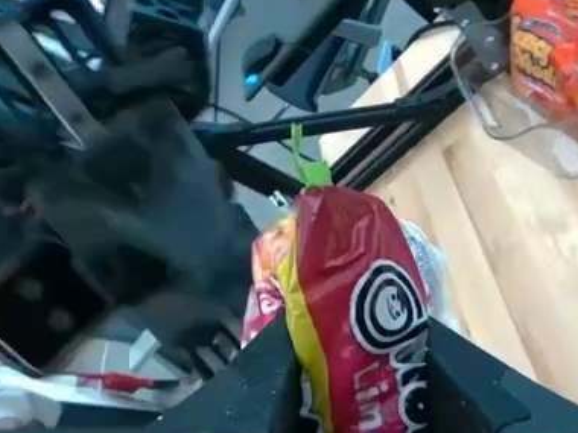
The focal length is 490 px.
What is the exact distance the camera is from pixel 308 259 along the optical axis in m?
0.079

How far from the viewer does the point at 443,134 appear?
2.108ft

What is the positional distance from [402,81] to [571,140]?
0.345 meters

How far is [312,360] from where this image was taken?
0.077 m

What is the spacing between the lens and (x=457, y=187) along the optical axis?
0.586m

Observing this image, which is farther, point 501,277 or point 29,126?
point 501,277

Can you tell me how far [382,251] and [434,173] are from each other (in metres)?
0.573

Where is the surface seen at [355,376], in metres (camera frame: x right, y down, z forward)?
(0.010, 0.025, 0.076)

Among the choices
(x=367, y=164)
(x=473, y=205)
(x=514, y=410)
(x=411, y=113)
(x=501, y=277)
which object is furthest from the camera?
(x=367, y=164)

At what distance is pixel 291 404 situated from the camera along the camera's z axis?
2.84 inches

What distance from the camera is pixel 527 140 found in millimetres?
513

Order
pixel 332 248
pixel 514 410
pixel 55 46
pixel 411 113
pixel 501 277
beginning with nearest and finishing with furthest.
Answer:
pixel 514 410
pixel 332 248
pixel 55 46
pixel 501 277
pixel 411 113

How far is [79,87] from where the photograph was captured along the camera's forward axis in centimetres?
18.1

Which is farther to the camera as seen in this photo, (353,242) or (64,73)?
(64,73)

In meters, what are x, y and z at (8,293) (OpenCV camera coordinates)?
(-0.111, 0.031, 0.197)

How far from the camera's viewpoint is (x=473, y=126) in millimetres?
601

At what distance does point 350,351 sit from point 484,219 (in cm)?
50.3

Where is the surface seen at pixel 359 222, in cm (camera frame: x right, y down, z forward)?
(1.2, 0.1, 8.4)

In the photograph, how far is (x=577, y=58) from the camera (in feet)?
1.373

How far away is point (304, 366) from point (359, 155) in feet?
2.266

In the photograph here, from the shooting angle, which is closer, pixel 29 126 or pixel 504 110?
pixel 29 126

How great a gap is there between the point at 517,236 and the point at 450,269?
84 millimetres

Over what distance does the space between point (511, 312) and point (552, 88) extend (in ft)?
0.722
